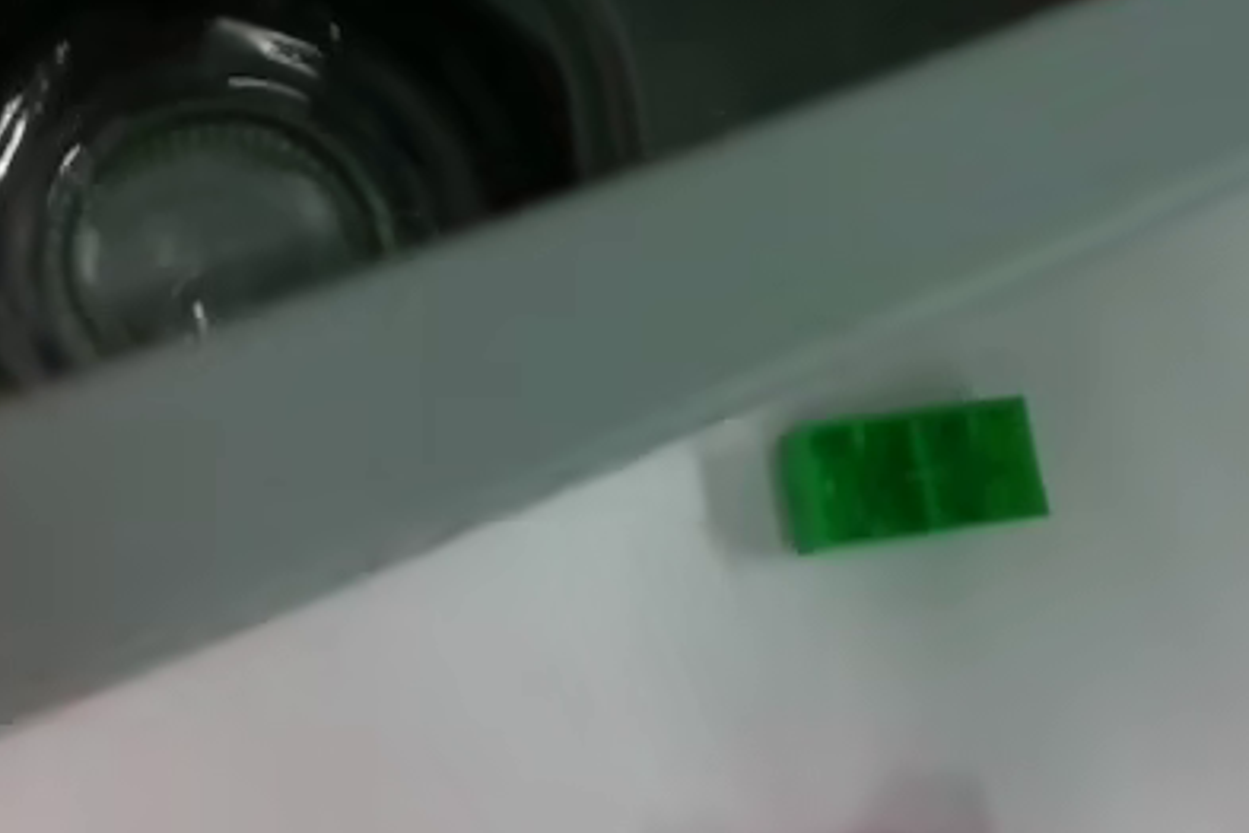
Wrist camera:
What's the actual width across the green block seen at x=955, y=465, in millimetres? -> Roughly 15 mm.
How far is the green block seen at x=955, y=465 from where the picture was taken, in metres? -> That's 0.243 m.
